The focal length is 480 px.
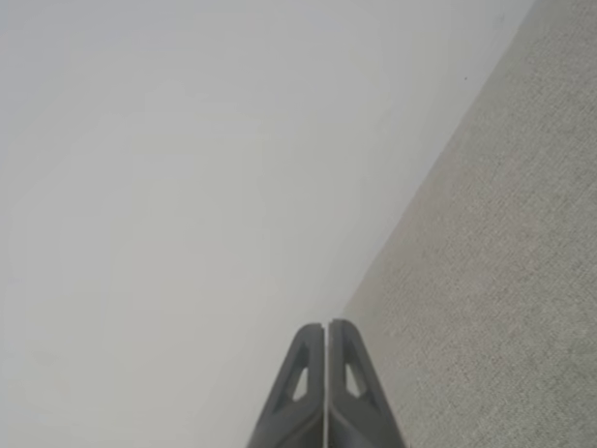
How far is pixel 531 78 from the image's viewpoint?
307 millimetres

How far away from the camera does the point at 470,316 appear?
0.257 metres

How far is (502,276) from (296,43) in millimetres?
348

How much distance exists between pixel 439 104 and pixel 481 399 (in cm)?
39.2

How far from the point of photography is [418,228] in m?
0.370

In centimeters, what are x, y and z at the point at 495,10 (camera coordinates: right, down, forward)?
(21.0, -22.6, 51.0)

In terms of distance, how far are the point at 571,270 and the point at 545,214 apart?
0.040 meters

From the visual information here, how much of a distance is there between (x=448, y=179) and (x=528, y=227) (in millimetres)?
119

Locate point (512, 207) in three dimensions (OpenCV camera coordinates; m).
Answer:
(0.119, -0.009, 0.263)

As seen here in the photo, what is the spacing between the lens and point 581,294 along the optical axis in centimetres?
19.4

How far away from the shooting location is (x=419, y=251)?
35.2 cm

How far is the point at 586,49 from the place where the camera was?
0.263 metres

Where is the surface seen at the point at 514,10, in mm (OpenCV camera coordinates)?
(229, -227, 510)

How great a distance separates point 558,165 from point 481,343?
0.327ft

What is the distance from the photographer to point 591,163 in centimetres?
22.0

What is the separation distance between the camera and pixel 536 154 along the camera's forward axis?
0.866ft

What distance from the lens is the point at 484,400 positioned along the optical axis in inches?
8.67

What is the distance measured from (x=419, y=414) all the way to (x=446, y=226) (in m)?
0.128
